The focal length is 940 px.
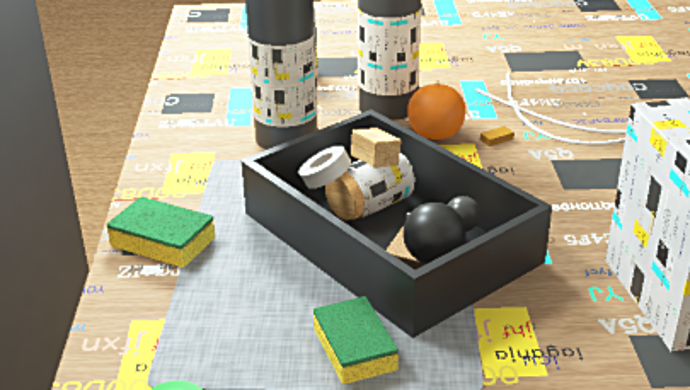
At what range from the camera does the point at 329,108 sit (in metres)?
1.385

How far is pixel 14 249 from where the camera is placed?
1.580 metres

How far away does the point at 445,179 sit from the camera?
1125mm

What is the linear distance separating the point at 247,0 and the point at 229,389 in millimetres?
518

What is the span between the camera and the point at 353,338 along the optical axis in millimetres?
906

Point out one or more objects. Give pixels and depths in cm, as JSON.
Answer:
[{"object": "box", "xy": [685, 222], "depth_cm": 87.0}, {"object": "sponge", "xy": [355, 339], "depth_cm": 90.4}]

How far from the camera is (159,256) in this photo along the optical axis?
1059mm

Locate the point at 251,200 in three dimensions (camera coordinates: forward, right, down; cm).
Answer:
(112.0, -11.1, 0.6)

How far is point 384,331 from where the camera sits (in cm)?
91.4

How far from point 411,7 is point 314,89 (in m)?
0.172

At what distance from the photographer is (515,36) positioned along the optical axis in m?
1.601

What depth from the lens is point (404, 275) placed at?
36.12 inches

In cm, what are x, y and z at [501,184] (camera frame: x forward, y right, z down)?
(105.0, 17.4, -1.1)
